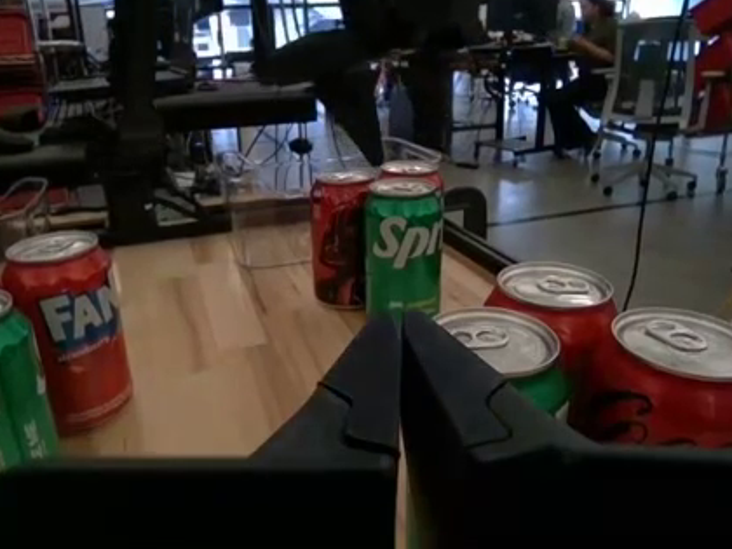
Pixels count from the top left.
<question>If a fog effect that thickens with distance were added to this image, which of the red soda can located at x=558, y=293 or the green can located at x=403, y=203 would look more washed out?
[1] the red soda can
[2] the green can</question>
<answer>[2] the green can</answer>
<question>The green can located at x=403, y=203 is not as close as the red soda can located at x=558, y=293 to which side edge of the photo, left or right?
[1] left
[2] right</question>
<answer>[2] right</answer>
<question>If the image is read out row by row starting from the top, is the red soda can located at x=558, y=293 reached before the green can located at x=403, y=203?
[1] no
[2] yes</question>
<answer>[1] no</answer>
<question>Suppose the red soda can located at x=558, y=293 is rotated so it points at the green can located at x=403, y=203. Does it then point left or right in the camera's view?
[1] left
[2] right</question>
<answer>[1] left</answer>
